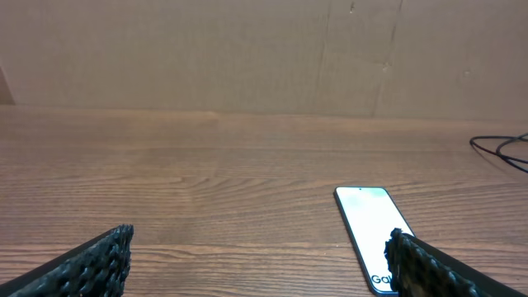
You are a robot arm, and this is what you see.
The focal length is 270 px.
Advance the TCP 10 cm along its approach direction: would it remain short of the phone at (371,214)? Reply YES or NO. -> YES
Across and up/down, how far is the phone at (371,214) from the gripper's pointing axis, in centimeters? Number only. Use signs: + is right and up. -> (13.6, -15.0)
